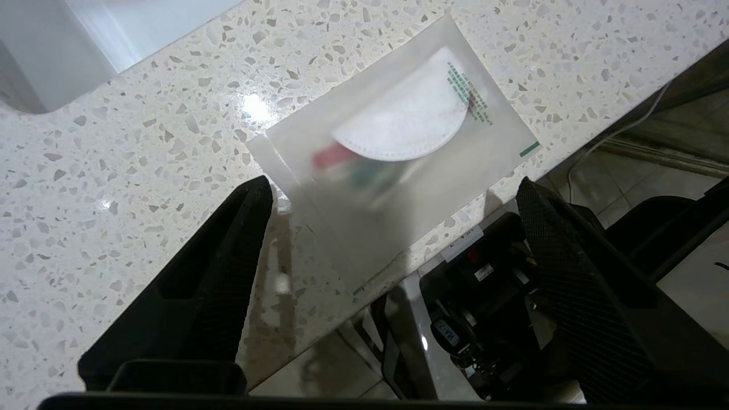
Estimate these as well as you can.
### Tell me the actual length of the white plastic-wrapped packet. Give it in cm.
about 9.8 centimeters

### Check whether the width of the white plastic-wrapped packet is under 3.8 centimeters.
no

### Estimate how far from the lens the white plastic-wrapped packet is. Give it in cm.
about 14.9 centimeters

